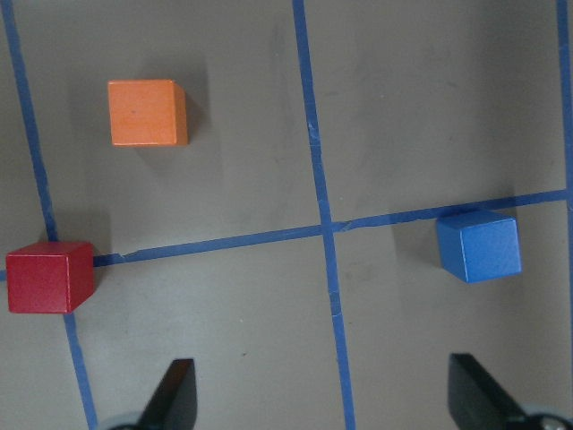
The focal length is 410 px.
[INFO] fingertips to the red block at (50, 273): 0.26 m
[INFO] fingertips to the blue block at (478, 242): 0.23 m
